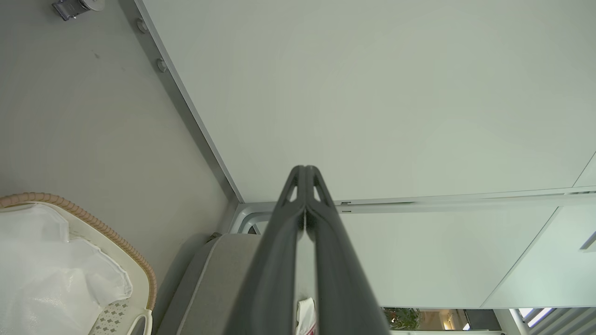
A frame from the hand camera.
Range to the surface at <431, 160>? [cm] 69.4
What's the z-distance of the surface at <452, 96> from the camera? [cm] 57.3
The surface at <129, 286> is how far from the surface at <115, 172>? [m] 0.262
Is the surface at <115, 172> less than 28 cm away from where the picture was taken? No.
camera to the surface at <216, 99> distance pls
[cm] 65.3
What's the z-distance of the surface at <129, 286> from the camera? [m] 0.403
